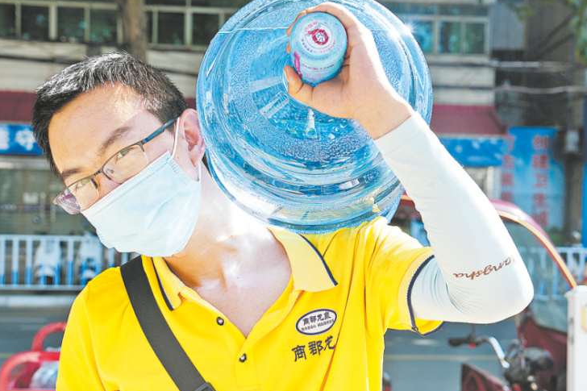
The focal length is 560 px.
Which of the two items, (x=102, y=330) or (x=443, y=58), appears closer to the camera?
(x=102, y=330)

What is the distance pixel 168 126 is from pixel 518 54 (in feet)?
51.7

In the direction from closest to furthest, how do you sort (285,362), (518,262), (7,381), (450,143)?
(518,262) < (285,362) < (7,381) < (450,143)

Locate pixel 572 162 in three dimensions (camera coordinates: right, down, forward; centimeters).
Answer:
(631, -74, 1285)

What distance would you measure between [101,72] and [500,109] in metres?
14.2

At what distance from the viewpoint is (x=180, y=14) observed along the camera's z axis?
11.2 meters

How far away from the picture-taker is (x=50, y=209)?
1059 centimetres

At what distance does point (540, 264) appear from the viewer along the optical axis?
2.64 meters

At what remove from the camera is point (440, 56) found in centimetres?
1150

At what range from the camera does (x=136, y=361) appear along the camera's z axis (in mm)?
1115

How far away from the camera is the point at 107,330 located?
114 cm

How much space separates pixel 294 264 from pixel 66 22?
451 inches

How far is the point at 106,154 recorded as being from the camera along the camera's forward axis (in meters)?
1.14

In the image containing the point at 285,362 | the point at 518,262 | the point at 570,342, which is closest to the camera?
the point at 518,262

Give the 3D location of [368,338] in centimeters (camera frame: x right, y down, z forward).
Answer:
(15, 29, 115)

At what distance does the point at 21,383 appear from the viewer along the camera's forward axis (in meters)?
2.75

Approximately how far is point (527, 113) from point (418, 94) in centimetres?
1471

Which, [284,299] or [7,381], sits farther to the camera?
[7,381]

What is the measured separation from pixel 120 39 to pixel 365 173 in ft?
36.0

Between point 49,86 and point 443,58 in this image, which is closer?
point 49,86

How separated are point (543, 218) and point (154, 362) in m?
13.2

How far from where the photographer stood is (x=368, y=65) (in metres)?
0.85

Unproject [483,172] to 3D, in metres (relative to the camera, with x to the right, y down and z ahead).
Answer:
(3.75, -0.44, 11.20)
